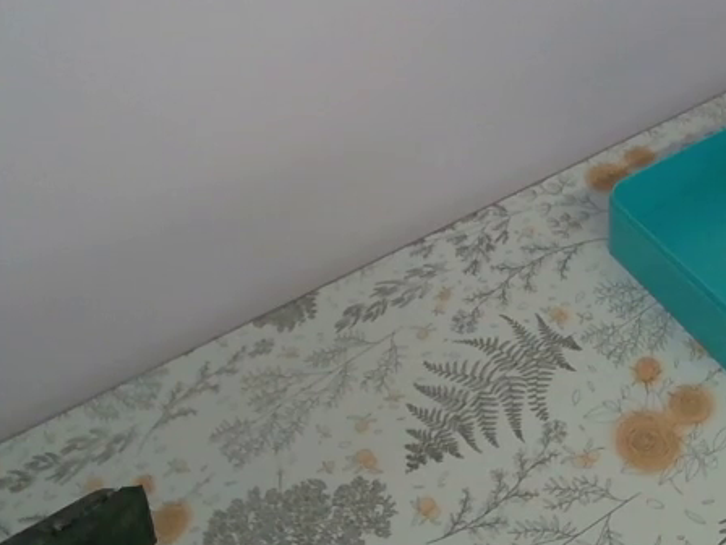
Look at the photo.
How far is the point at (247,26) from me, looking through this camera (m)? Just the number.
0.459
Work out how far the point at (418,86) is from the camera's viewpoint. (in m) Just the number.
0.535
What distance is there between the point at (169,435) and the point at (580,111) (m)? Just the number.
0.437
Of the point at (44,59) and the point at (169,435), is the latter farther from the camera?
Yes.
